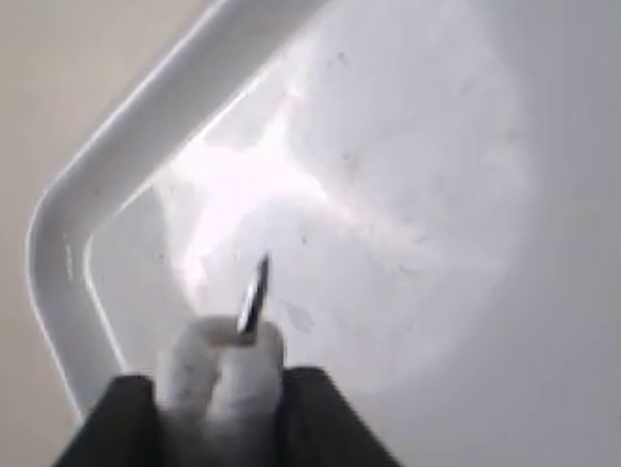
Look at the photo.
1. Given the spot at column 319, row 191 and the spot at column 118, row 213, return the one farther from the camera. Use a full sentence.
In this photo, of the spot at column 319, row 191 and the spot at column 118, row 213, the more distant one is the spot at column 118, row 213.
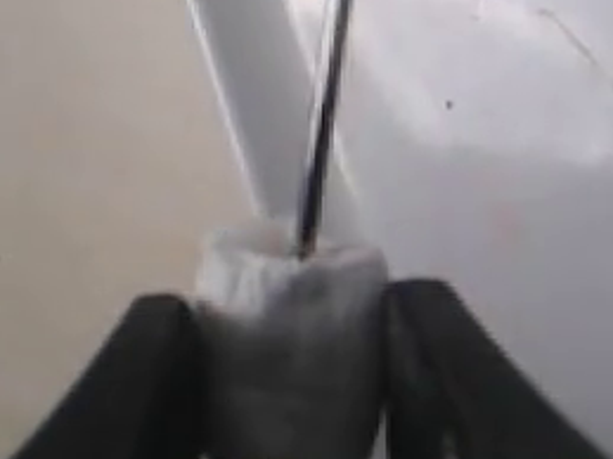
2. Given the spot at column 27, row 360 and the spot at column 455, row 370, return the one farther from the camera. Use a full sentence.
In this photo, of the spot at column 27, row 360 and the spot at column 455, row 370, the more distant one is the spot at column 27, row 360.
